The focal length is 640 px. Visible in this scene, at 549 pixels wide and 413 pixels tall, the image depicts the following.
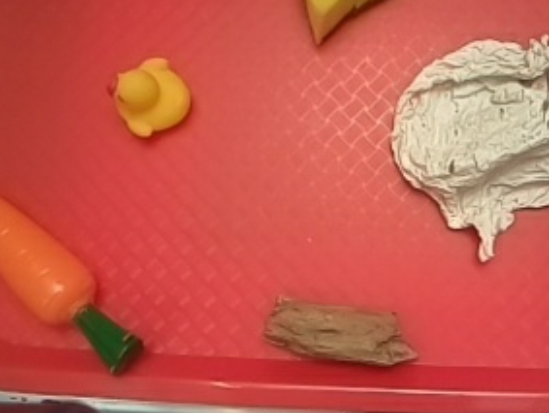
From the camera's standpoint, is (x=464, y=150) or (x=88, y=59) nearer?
(x=464, y=150)

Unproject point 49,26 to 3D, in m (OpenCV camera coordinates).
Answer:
(-0.109, -0.087, 0.320)

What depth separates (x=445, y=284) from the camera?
0.913 ft

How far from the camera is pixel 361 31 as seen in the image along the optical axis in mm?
295

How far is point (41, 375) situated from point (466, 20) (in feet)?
0.826

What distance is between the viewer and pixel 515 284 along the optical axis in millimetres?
274

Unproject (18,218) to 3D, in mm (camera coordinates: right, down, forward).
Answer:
(-116, 5, 300)

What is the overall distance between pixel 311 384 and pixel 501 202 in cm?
11.4

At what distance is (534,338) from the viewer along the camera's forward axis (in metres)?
0.270

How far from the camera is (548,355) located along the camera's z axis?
0.269m

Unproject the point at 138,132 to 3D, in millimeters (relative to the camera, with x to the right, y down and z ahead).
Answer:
(-62, -33, 297)

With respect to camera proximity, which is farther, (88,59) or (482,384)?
(88,59)

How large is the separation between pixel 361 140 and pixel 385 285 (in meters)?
0.067

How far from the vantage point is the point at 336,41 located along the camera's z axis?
0.973 feet

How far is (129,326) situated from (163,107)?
3.95 inches

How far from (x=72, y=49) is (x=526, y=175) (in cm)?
22.0

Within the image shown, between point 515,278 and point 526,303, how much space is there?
0.040 ft

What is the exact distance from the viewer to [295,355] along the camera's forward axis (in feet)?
0.932

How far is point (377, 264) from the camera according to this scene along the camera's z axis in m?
0.284

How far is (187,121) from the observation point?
0.304 m
